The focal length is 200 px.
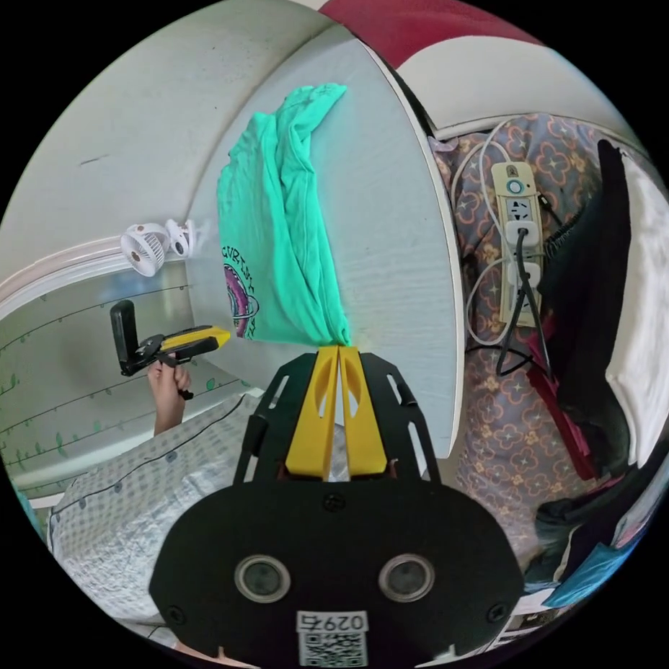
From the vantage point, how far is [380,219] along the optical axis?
0.502ft

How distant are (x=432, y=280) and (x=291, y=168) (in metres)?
0.187

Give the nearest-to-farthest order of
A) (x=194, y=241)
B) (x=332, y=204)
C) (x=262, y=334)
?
(x=332, y=204), (x=262, y=334), (x=194, y=241)

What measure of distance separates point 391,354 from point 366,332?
0.104 ft

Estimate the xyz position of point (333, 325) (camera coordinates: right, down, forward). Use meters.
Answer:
(-0.001, -0.009, 0.195)

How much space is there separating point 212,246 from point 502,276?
63.6 cm

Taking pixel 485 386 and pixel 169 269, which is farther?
pixel 169 269

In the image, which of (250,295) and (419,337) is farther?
(250,295)

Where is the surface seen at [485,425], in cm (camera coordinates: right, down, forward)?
(35.4, 20.8, 36.2)

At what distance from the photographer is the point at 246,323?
34.0 centimetres

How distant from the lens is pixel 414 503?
40 millimetres

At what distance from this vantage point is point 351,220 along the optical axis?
0.566 ft

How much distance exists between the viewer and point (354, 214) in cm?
16.9

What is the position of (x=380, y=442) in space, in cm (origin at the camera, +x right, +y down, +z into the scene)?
(1.6, 3.8, 6.3)

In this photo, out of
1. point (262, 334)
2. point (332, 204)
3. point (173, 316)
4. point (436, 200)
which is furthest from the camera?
point (173, 316)

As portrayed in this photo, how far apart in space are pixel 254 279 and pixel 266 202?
116 mm

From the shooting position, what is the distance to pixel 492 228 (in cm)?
25.8

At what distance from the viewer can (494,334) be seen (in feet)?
1.020

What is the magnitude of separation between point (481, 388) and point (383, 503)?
460mm

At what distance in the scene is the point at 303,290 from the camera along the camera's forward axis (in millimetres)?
206

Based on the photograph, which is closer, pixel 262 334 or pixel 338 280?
pixel 338 280

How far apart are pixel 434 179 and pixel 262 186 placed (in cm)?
21.7

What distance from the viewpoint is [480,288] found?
1.044 feet
